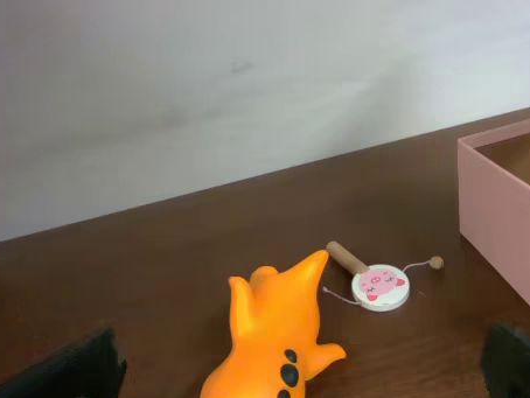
Along the direction of approach, how far does the orange animal near (253, 386) lie ahead of the tips?
(a) 0.044m
(b) 0.025m
(c) 0.076m
-> c
Give me the side offset to the orange animal near (253, 386), measured from the fingertips.
(a) right by 0.029m
(b) left by 0.029m
-> b
Should the arm shift up or down, in the image from its camera, to be aimed at the orange animal near (253, 386)?
(a) up
(b) down
-> b
